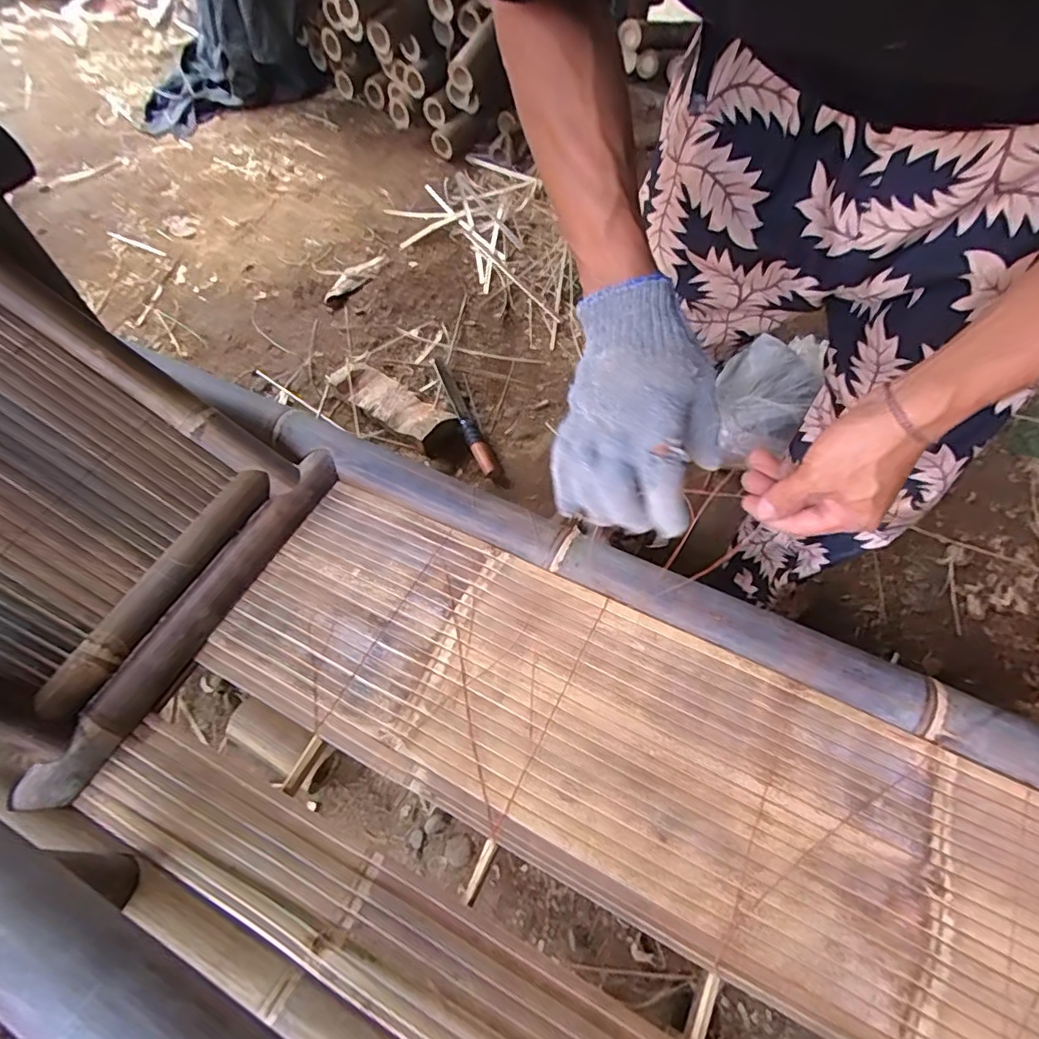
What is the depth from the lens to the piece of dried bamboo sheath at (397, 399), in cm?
123.5
